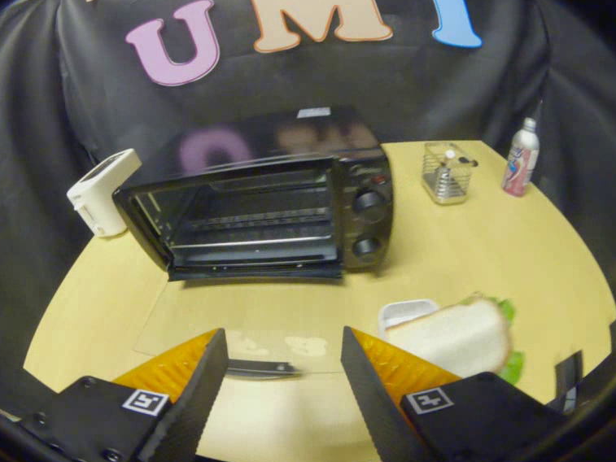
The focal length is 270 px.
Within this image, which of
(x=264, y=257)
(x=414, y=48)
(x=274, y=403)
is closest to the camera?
(x=274, y=403)

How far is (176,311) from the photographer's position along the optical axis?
1.203ft

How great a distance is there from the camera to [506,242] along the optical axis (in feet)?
1.249

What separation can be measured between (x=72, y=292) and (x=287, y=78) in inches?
32.51

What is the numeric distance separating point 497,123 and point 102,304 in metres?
1.194

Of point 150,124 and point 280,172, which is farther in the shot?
point 150,124

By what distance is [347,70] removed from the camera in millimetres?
578

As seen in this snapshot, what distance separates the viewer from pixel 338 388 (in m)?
0.257

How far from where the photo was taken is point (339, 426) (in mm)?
216

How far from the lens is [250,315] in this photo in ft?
1.153

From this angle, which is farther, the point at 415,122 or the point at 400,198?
the point at 415,122

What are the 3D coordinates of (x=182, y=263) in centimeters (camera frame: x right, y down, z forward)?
(-19.5, 5.8, 38.2)

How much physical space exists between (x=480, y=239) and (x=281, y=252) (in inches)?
13.52

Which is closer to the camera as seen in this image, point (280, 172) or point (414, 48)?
point (280, 172)

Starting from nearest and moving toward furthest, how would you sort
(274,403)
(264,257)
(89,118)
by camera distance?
(274,403)
(264,257)
(89,118)

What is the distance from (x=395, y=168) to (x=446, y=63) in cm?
41.2

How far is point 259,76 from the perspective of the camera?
60.0cm

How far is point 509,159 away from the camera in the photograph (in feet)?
1.467

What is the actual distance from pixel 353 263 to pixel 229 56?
67.4cm

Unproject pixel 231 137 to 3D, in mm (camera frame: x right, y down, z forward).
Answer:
(-108, -154, 348)

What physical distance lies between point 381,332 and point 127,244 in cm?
57.1

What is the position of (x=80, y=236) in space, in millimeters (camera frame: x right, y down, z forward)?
(-835, 23, 717)

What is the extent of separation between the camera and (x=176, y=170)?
28.9 centimetres
